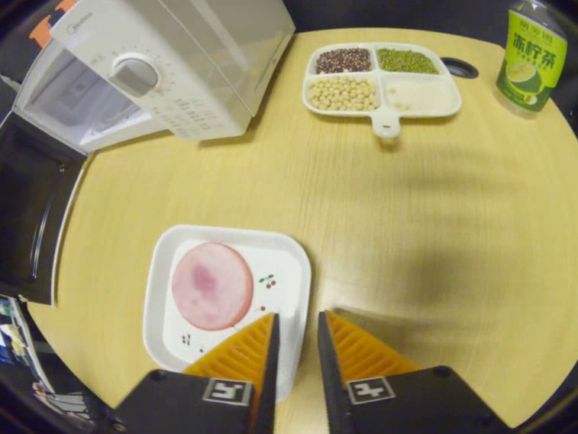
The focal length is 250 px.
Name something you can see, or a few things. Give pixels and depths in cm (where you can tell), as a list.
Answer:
- square white plate (287,260): 17.1 cm
- green bottle (531,54)
- wooden table (447,207): 15.1 cm
- microwave (165,39)

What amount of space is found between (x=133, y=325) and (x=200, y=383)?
207 mm

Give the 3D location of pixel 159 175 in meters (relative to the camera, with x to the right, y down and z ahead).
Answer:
(-0.156, -0.058, 0.262)

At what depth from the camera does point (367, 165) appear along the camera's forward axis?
0.183 m

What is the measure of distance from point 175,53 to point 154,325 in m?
0.247

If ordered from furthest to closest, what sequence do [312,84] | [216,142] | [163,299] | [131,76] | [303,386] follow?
[216,142] → [312,84] → [163,299] → [303,386] → [131,76]

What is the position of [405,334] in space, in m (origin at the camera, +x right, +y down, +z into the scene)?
(0.078, 0.089, 0.132)

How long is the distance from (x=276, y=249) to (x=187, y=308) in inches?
3.76

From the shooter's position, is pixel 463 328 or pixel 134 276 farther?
pixel 134 276

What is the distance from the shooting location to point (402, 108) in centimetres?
17.4

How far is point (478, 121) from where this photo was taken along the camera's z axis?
159 millimetres

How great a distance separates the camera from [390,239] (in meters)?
0.159

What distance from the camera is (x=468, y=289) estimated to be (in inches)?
5.01

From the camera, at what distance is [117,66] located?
3.86 inches

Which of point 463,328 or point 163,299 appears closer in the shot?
point 463,328

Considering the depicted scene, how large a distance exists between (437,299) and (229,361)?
0.135 meters

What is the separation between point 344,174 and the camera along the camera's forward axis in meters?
0.186

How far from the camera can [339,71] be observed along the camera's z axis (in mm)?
214
